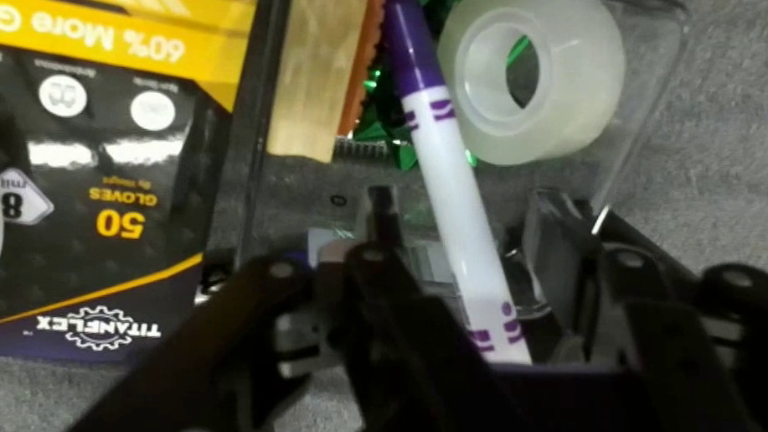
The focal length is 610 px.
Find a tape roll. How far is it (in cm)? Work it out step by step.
Location: (536, 70)
Opposite edges: (448, 86), (624, 45)
Span in the image = √((624 - 448)² + (86 - 45)²) = 181 px
Real span ≈ 5.0 cm
Distance from the camera = focal length · real span / span in the image = 610 · 5.0 / 181 = 16.9 cm
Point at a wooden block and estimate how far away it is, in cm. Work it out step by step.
Location: (317, 58)
Opposite edges: (283, 51), (353, 64)
Span in the image = √((353 - 283)² + (64 - 51)²) = 71 px
Real span ≈ 1.9 cm
Distance from the camera = focal length · real span / span in the image = 610 · 1.9 / 71 = 16.3 cm
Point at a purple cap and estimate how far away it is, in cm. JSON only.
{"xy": [410, 42], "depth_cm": 18.3}
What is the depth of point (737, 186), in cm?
28.0
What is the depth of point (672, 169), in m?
0.268
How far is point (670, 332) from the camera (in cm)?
9.6
